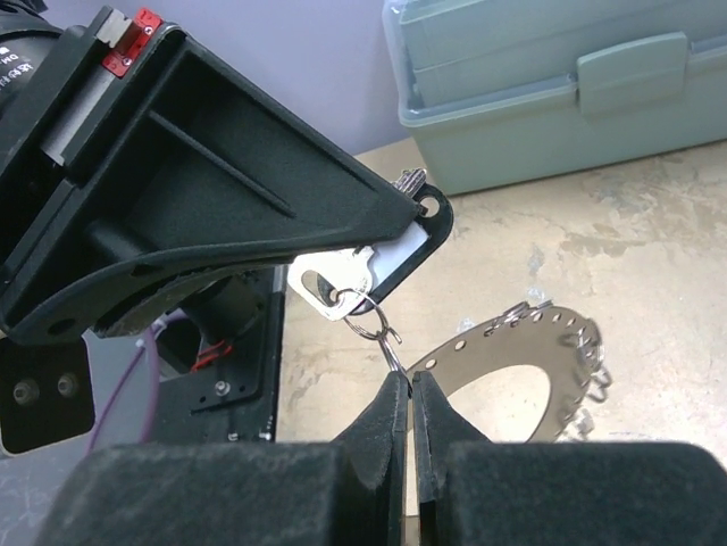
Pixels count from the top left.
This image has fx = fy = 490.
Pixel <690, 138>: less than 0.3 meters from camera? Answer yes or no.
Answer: no
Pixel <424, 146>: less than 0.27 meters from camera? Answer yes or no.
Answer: no
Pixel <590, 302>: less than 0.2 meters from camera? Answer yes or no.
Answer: no
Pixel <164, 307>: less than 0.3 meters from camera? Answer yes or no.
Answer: yes
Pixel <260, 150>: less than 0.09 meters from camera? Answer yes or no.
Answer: no
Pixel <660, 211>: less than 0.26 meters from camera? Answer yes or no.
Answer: no
